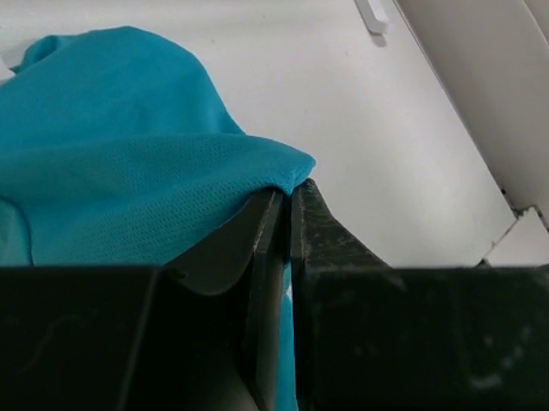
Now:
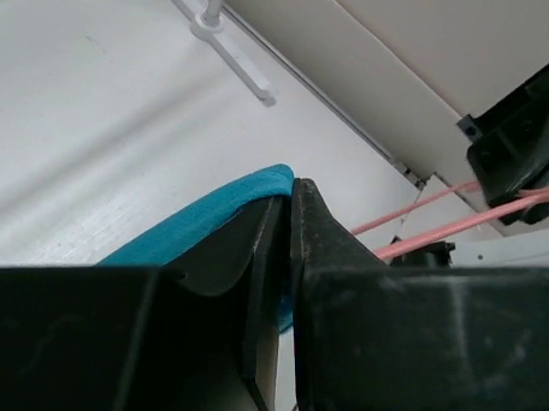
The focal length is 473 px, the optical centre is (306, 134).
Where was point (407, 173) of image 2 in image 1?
[503, 193]
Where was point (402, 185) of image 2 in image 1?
[498, 203]
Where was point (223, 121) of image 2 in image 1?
[323, 34]
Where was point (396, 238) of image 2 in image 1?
[483, 261]
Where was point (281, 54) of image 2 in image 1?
[398, 3]
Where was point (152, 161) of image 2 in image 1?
[230, 34]
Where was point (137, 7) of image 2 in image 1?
out of view
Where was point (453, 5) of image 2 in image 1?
out of view
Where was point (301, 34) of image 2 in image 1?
out of view
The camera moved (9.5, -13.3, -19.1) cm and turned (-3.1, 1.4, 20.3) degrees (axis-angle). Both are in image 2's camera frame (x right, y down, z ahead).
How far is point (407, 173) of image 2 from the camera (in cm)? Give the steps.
Same point in image 1: (503, 193)
Lens distortion: small
Corrected for the turn = (503, 193) rotated by (3.1, -1.4, -20.3) degrees = (493, 98)
Parallax in x = 493 - 407 = 86 px
Pixels from centre = 493 - 306 = 187 px
Depth = (focal length · move right - pixels from centre · move ahead) / parallax = (473 · 9.5 - 187 · (-19.1)) / 86 = (4493.5 - (-3571.7)) / 86 = 8065.2 / 86 = 93.8 cm
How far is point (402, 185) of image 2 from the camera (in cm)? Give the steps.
Same point in image 1: (498, 203)
Lens distortion: small
Corrected for the turn = (498, 203) rotated by (3.1, -1.4, -20.3) degrees = (492, 109)
Parallax in x = 492 - 402 = 90 px
Pixels from centre = 492 - 306 = 186 px
Depth = (focal length · move right - pixels from centre · move ahead) / parallax = (473 · 9.5 - 186 · (-19.1)) / 90 = (4493.5 - (-3552.6)) / 90 = 8046.1 / 90 = 89.4 cm
